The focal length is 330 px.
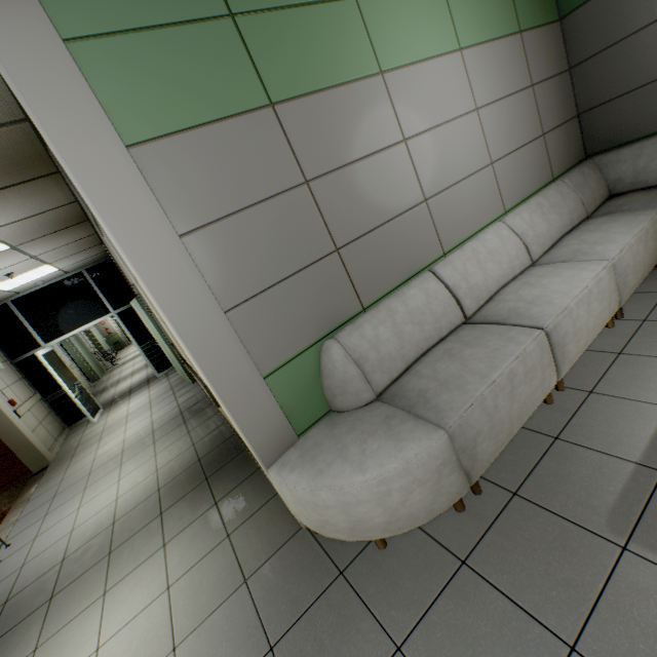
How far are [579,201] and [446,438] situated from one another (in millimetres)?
3357

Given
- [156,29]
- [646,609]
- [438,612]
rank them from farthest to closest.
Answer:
[156,29] → [438,612] → [646,609]

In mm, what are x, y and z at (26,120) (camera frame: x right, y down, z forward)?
(-2105, -1447, 2287)

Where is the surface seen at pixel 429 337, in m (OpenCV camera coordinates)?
(0.77, 0.07, 2.51)

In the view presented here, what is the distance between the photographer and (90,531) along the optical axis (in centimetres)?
357

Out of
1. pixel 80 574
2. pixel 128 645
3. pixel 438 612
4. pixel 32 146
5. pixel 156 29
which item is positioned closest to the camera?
pixel 438 612

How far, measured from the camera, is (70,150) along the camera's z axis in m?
1.59

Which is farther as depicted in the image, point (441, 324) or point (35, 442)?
point (35, 442)

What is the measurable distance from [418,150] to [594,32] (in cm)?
277

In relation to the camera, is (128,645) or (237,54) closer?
(237,54)

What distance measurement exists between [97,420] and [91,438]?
1.26 metres

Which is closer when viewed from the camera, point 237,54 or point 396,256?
point 237,54

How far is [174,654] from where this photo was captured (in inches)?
77.0

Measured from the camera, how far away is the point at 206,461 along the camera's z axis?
150 inches

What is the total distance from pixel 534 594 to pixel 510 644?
23cm

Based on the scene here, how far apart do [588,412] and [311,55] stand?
3.01 m

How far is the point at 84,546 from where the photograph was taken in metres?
3.36

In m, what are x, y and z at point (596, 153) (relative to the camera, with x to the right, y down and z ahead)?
(3.25, -2.12, 3.97)

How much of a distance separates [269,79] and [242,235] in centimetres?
101

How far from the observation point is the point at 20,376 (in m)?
7.50

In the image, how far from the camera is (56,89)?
1.55m

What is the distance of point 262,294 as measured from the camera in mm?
2133

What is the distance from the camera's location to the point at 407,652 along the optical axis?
4.89 ft
